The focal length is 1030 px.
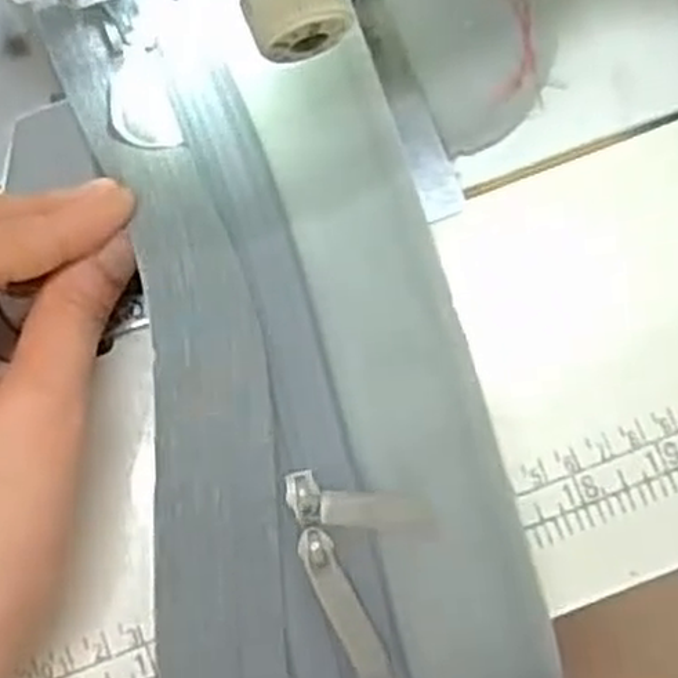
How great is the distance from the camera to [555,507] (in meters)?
0.301

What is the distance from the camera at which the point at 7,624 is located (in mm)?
244

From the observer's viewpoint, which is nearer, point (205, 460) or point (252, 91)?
point (205, 460)

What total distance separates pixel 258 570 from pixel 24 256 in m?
0.105

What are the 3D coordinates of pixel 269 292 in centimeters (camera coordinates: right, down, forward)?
(-2.0, -1.4, 29.6)

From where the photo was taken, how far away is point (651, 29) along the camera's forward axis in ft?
1.037

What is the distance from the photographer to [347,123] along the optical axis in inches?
11.90

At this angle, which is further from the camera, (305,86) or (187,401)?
(305,86)

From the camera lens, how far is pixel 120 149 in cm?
29.1

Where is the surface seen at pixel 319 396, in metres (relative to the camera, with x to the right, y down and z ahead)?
(-0.006, 0.016, 0.296)

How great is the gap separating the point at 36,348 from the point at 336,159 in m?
0.103

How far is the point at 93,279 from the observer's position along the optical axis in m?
0.270

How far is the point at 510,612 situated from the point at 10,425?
145 millimetres

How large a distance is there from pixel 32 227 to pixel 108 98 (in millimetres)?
63

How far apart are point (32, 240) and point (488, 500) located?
0.467 feet

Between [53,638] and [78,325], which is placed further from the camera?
[53,638]

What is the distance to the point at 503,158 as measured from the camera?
312 mm

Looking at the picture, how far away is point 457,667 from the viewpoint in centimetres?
29.1

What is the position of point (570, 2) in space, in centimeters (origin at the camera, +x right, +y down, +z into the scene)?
(7.1, -10.4, 31.4)

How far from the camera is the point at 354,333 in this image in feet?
0.979

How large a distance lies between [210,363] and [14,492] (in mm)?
61
